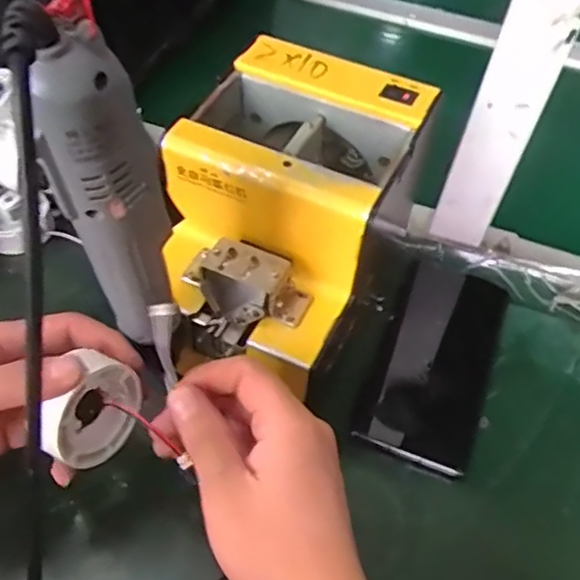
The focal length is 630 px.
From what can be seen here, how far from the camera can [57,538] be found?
13.73 inches

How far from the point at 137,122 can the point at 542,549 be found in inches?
12.55

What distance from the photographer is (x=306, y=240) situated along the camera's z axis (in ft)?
1.161

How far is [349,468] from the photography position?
0.387 m

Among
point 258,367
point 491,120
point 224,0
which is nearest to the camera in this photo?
point 258,367

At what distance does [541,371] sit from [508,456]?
0.074 m

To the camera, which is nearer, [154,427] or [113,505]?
[154,427]

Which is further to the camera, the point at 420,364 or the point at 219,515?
the point at 420,364

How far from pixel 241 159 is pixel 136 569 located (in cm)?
23.4

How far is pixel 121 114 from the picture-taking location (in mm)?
219

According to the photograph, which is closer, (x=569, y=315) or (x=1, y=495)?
(x=1, y=495)

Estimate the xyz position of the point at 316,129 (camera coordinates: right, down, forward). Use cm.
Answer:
(1.6, -9.6, 38.3)

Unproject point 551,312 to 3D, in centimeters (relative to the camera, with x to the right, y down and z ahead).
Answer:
(19.2, 1.7, 47.1)

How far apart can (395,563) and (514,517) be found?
0.076 metres

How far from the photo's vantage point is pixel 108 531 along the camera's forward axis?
356 millimetres

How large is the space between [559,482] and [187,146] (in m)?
0.300

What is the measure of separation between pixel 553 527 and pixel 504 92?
26.5 centimetres

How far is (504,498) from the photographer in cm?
38.1

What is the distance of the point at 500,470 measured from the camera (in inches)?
15.42

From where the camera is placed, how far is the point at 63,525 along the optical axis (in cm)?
35.3

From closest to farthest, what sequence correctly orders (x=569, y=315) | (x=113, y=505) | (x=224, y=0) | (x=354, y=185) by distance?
(x=354, y=185) < (x=113, y=505) < (x=569, y=315) < (x=224, y=0)

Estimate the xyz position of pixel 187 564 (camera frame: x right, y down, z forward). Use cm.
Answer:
(-5.7, 15.1, 34.2)

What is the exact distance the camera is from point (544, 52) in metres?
0.375
